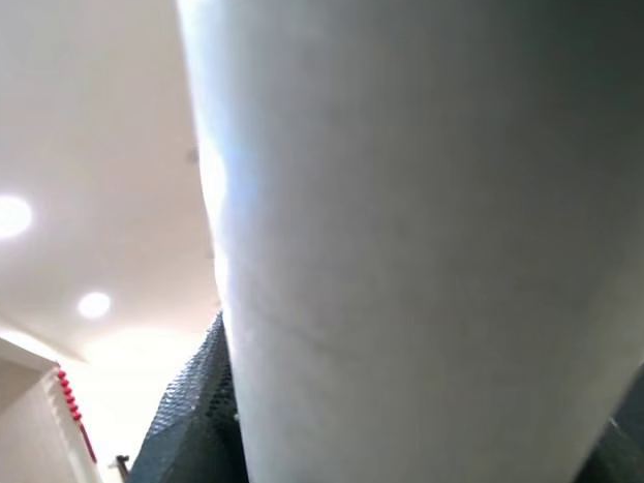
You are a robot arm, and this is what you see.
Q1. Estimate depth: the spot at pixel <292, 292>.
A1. ~56 mm

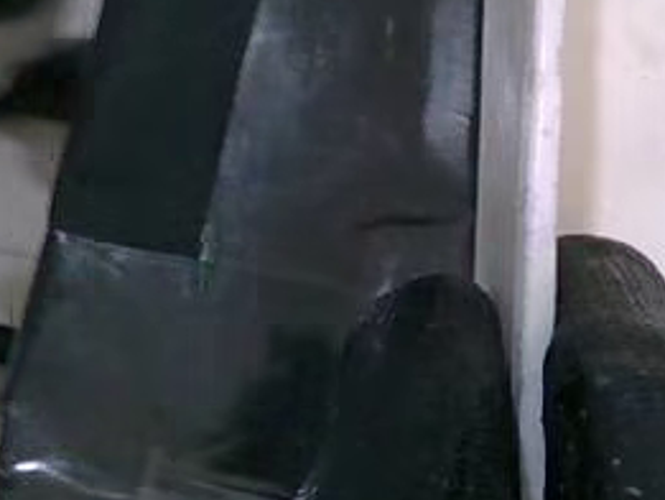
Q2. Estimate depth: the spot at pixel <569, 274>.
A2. ~87 mm

